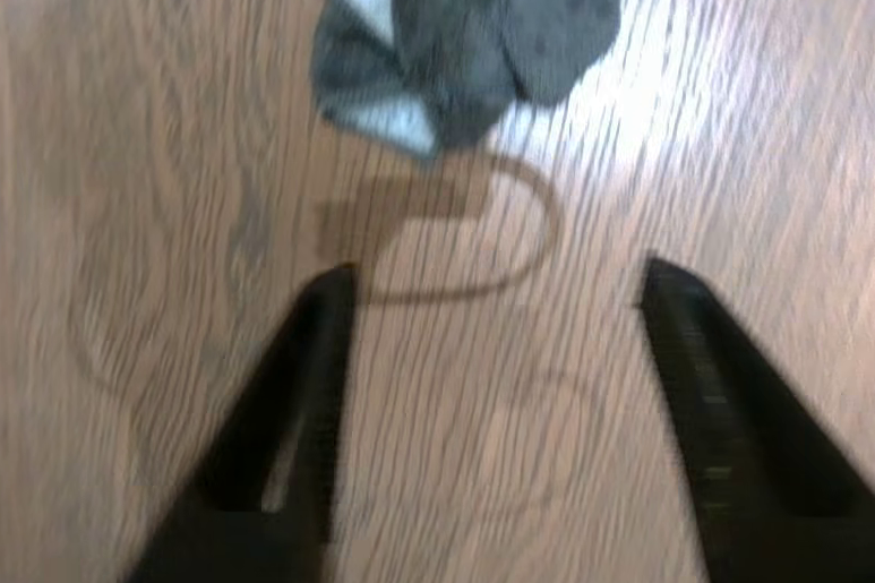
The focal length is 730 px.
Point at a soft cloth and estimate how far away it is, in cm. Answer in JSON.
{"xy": [470, 15], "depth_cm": 26.4}
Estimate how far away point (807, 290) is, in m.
0.375
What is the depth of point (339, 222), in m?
0.357
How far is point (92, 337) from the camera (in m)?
0.376
